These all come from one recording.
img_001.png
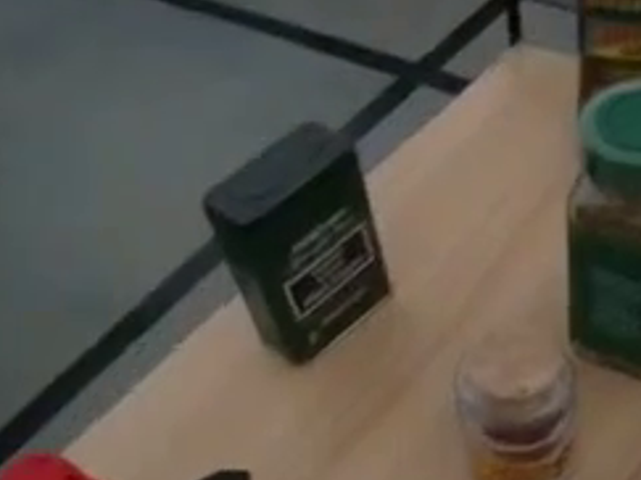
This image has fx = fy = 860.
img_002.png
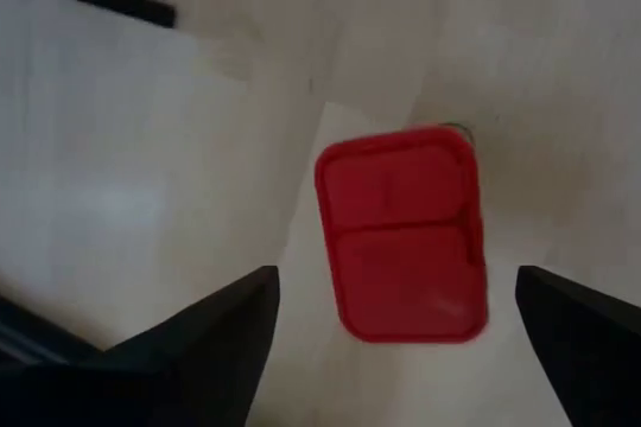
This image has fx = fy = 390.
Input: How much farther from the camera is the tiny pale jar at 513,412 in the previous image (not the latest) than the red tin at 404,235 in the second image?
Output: 16.2 cm.
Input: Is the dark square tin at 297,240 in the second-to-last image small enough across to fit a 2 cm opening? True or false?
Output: False.
